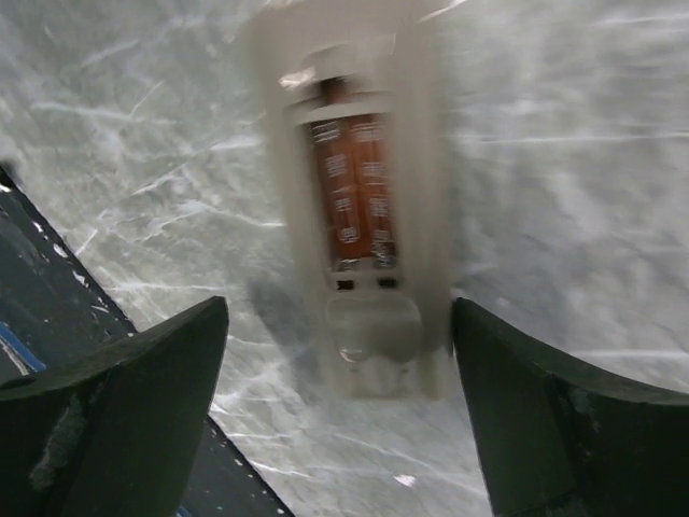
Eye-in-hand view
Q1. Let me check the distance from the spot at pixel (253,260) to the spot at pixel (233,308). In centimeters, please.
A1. 2.6cm

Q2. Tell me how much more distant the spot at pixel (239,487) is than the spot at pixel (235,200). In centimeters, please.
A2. 7.8cm

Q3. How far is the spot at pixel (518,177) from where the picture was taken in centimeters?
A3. 12.7cm

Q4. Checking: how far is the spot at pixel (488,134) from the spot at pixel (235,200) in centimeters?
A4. 8.5cm

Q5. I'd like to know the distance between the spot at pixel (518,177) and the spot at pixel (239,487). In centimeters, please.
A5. 20.9cm

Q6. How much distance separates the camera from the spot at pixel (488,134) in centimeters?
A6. 12.3cm

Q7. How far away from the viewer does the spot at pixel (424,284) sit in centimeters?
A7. 12.5cm

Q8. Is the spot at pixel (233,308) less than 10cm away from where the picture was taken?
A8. no

